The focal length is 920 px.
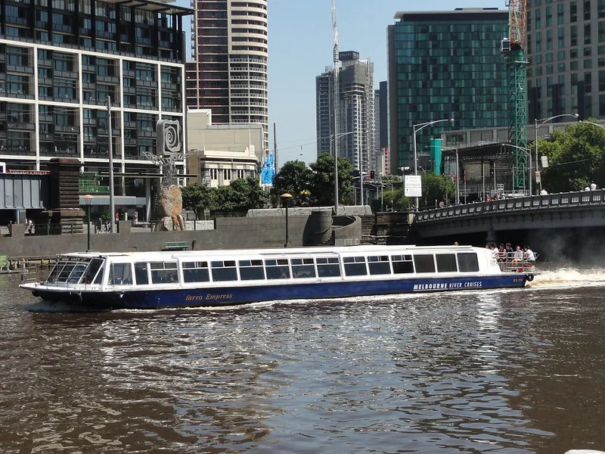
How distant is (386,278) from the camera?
45.3 metres

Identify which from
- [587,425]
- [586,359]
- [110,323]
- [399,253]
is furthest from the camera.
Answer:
[399,253]

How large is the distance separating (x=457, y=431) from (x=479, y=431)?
472 mm

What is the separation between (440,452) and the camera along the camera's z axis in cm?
1803

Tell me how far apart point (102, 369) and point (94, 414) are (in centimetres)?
552

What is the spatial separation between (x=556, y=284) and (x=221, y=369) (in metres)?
29.5

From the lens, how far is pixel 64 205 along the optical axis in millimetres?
77875

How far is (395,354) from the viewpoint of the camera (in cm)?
2880

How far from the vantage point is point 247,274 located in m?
42.4

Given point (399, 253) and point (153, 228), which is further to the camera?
point (153, 228)

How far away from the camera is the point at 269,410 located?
2142 cm

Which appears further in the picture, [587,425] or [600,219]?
[600,219]

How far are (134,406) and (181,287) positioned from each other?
18757 mm

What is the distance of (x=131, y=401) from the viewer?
2262cm

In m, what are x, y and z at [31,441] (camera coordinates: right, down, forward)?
(-5.59, 4.42, 19.05)

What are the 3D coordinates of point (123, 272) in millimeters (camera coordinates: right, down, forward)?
(-7707, 1939, 39812)

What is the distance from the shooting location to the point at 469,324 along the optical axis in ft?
117

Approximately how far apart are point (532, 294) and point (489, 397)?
2475 centimetres

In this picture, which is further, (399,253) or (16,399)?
(399,253)

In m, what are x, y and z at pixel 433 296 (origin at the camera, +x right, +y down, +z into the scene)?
(6.50, 3.43, 45.75)

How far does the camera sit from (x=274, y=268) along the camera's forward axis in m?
43.1

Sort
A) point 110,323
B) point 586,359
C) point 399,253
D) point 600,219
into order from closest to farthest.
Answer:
point 586,359 < point 110,323 < point 399,253 < point 600,219

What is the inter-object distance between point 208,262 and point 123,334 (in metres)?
8.63
